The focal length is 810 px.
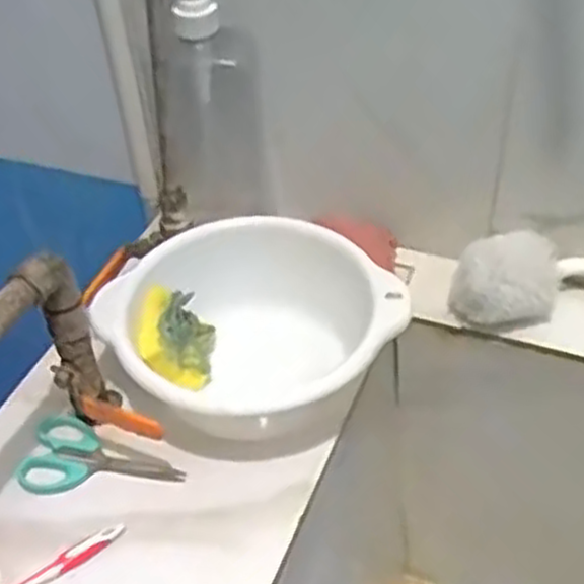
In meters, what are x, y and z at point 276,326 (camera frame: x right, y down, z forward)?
(-0.013, 0.028, 0.655)

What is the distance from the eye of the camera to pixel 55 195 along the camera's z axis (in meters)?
1.007

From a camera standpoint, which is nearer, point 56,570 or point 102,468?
point 56,570

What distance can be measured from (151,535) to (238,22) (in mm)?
399

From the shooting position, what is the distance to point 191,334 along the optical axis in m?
0.667

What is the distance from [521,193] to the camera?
674 millimetres

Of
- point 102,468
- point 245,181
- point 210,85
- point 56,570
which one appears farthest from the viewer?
point 245,181

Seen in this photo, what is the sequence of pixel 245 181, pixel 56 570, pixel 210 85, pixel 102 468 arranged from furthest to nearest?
pixel 245 181, pixel 210 85, pixel 102 468, pixel 56 570

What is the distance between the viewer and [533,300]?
2.131 feet

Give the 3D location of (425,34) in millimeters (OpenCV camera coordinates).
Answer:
(107, -208, 668)

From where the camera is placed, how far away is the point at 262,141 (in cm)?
71.7

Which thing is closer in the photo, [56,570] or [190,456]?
[56,570]

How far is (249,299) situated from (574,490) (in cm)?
31.0

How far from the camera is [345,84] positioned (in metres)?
0.699

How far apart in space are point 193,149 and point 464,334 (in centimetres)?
28.1

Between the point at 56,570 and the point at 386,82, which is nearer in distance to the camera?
the point at 56,570

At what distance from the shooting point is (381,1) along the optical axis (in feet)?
2.189

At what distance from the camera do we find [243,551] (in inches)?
21.29

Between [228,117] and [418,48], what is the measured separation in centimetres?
16.6

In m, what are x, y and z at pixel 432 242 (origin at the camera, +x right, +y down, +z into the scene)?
(0.125, -0.044, 0.730)

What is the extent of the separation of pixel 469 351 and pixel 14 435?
0.388 metres

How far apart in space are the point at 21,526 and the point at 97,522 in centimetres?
5.7

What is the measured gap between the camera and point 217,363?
66.0 cm
